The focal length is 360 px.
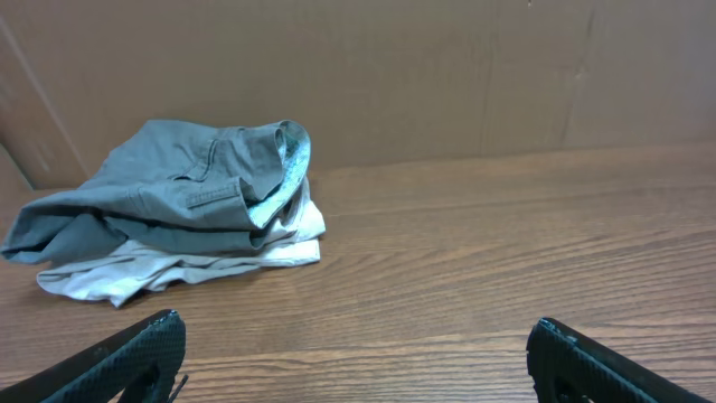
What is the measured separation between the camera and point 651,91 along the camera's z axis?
1.932ft

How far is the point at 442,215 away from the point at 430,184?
0.09 metres

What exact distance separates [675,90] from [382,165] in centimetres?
49.5

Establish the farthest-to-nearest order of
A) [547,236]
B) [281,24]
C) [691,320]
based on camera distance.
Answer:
[281,24] → [547,236] → [691,320]

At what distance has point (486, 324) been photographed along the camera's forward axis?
1.021 feet

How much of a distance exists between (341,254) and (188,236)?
0.16 m

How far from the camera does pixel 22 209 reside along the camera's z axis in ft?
1.05

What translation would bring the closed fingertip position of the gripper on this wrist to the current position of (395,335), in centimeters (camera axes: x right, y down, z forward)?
(3.2, 7.9, 21.2)

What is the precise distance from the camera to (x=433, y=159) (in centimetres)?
62.8

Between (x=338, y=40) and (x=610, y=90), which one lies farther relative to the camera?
(x=610, y=90)

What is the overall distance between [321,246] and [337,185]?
16.2cm

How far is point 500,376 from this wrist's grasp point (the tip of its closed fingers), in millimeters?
224

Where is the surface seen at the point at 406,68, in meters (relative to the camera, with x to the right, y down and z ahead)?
(0.071, -0.200, 0.543)

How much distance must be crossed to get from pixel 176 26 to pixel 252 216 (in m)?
0.32

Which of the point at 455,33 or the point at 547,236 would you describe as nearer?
the point at 547,236

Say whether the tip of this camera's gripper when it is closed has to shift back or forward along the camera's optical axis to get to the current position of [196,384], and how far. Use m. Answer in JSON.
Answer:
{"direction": "forward", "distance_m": 0.181}

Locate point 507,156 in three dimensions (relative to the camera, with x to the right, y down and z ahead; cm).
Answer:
(25.5, -8.0, 62.3)

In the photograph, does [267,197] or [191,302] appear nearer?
[191,302]

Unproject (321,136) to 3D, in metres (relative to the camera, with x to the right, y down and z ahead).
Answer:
(-0.061, -0.108, 0.592)

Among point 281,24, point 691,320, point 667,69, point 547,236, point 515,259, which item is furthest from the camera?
point 667,69

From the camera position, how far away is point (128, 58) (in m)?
0.51

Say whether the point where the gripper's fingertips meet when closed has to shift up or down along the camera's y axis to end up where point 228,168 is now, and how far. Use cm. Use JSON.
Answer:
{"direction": "up", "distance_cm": 7.7}

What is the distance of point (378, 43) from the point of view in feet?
1.71

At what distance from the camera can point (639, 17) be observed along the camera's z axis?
1.731ft

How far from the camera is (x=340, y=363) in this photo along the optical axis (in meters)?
0.29

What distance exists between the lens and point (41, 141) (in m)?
0.57

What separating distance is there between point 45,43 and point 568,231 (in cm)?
72.3
